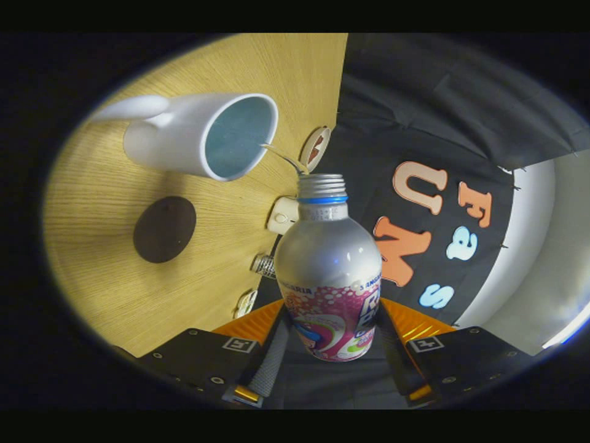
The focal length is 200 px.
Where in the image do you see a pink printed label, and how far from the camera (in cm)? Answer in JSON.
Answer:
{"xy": [333, 319], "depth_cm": 10.3}

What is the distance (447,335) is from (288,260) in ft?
0.320

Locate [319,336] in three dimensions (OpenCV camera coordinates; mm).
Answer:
(13, 89, 112)

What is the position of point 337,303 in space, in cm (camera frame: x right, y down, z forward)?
(2.2, 5.2, 9.8)

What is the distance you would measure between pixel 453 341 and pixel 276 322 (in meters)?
0.101

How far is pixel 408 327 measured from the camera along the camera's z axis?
0.272 ft

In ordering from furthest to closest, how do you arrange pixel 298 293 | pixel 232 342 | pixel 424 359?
pixel 298 293 > pixel 232 342 > pixel 424 359

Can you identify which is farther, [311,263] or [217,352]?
[311,263]

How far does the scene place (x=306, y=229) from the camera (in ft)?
0.349

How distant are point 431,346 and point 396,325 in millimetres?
34

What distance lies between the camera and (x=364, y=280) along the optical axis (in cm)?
9.7

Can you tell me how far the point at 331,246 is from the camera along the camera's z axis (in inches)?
3.85

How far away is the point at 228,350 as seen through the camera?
2.61 inches

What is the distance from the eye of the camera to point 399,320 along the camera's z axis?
0.093 m

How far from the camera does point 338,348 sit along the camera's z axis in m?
0.113

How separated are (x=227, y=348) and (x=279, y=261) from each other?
0.063m

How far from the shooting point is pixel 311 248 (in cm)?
10.0

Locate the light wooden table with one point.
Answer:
[102,295]

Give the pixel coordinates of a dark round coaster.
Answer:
(165, 229)
